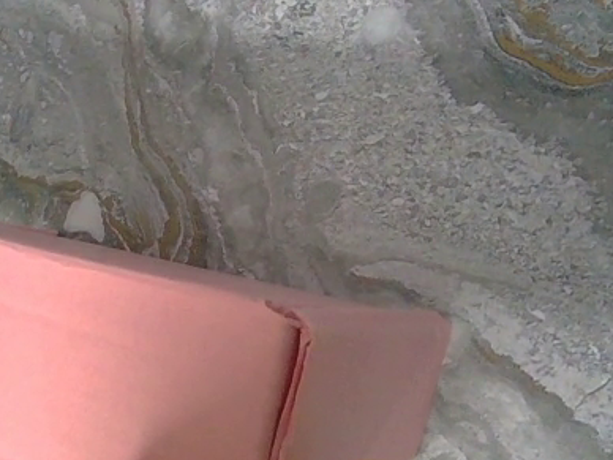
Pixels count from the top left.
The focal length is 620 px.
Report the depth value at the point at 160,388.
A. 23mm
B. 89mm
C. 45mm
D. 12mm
B
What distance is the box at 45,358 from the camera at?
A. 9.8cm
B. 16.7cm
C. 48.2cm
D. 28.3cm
A
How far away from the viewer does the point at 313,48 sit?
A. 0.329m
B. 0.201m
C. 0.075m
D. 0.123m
B
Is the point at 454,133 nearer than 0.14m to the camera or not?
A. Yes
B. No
B
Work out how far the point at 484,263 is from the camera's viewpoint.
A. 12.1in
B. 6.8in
B
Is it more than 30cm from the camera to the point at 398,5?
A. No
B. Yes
A
